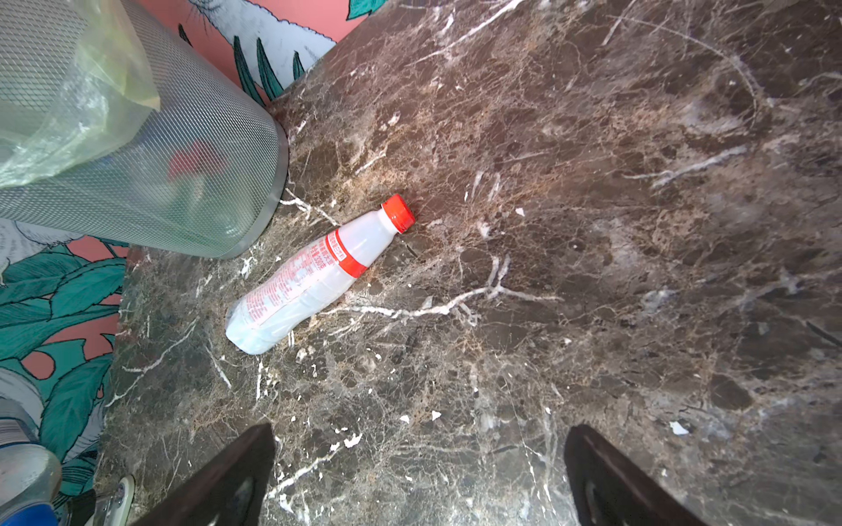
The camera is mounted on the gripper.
Should the gripper be moved down or up in the picture so that it moves toward the red cap at (396, 209)?
=> up
Answer right or left: which side of the red cap at (396, 209) is the gripper on in the image?
=> right
Sideways direction to move the gripper toward the milky white plastic bottle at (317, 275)?
=> left
